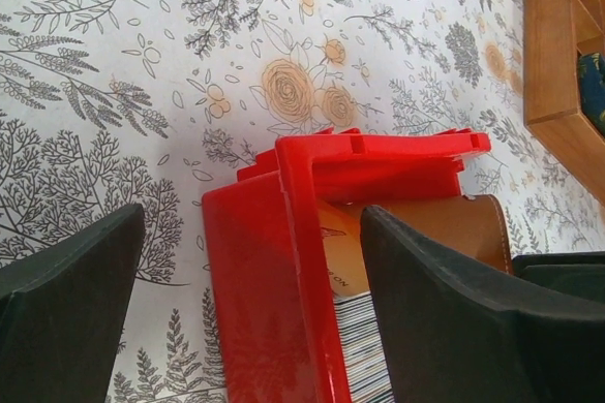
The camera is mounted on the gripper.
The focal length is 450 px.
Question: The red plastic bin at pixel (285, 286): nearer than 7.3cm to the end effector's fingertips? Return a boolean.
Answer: true

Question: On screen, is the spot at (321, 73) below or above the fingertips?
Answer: above

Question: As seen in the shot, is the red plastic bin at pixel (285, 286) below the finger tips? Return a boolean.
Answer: true

